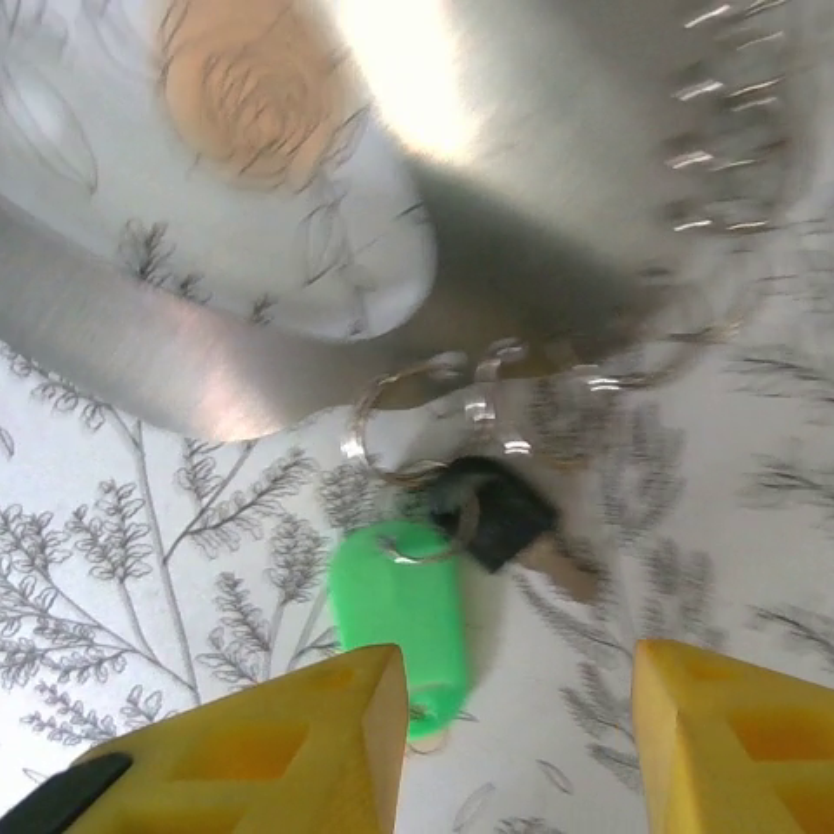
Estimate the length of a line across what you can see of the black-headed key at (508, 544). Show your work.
True span ≈ 1.7 cm
Edges: (485, 569), (549, 500)
Span in pixels = √((549 − 485)² + (569 − 500)²) = 94 px
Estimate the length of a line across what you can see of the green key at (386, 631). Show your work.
True span ≈ 2.2 cm
Edges: (340, 636), (463, 624)
Span in pixels = √((463 − 340)² + (636 − 624)²) = 124 px
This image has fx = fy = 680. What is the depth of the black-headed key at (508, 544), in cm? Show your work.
Depth = focal length × true span / span in pixels = 680 × 1.7 / 94 = 12.3 cm
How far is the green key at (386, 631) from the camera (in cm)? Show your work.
Depth = focal length × true span / span in pixels = 680 × 2.2 / 124 = 12.1 cm
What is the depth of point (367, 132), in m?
0.104
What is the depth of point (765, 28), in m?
0.105
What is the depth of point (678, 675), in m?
0.077
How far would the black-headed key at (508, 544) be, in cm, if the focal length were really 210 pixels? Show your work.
Depth = focal length × true span / span in pixels = 210 × 1.7 / 94 = 3.8 cm
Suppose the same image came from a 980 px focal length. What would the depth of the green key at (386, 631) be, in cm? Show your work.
Depth = focal length × true span / span in pixels = 980 × 2.2 / 124 = 17.4 cm
